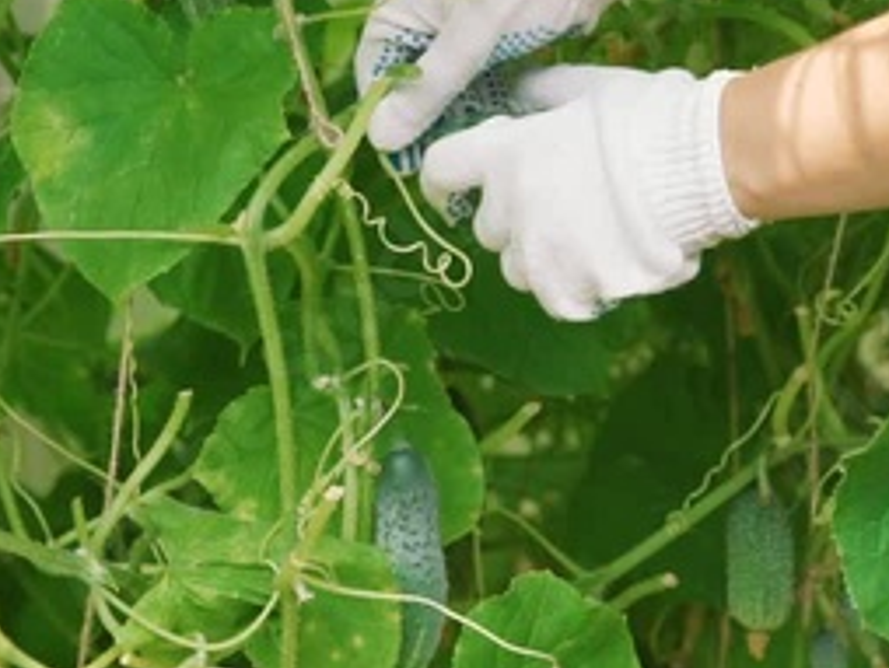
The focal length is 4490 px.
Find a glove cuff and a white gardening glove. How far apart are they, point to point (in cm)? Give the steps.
Glove cuff: at (694, 166), depth ≈ 188.1 cm
White gardening glove: at (596, 183), depth ≈ 191.8 cm
Offset across the image ≈ 3.9 cm
Depth offset = 191.8 - 188.1 = 3.7 cm
Distance = sqrt(offset across the image^2 + depth offset^2) = sqrt(3.9^2 + 3.7^2) = 5.4 cm
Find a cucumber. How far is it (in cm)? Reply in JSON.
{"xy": [411, 554], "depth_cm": 192.9}
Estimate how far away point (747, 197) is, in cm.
187.3
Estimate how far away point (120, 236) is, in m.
1.921
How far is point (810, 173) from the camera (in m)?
1.835
